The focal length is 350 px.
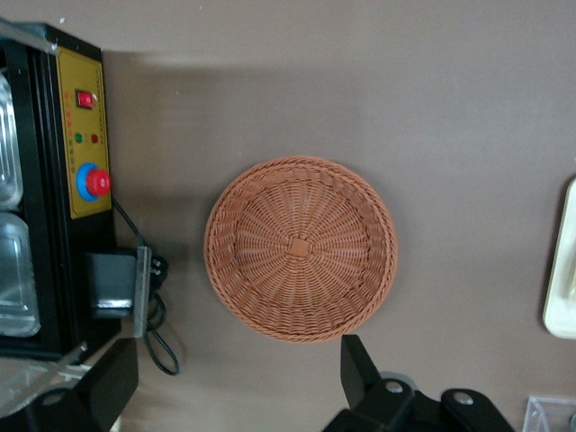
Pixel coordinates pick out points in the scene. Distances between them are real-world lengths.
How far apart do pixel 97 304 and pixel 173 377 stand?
8.22 inches

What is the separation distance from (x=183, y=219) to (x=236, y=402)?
1.188 ft

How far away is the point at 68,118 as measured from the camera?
47.9 cm

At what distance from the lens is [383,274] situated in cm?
52.2

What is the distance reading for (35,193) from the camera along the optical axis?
0.47 metres

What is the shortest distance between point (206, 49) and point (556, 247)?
0.62 meters

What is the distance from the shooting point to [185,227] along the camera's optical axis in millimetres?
599

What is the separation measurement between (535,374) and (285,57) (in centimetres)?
66.1

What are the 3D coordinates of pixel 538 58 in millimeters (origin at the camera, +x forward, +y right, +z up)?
(493, 352, 230)

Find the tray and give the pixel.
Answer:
(563, 270)

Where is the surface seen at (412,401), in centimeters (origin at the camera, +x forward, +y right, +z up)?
(10.0, 3.5, -5.2)

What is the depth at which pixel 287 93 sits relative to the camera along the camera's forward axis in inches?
21.19

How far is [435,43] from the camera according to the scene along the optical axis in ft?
1.65

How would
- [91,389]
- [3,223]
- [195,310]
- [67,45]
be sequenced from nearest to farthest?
[91,389], [67,45], [3,223], [195,310]

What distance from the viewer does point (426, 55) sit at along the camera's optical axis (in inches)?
19.98

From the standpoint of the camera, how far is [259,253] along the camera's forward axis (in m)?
0.58

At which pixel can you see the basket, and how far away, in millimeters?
(299, 247), 566 millimeters

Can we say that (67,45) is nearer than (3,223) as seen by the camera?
Yes
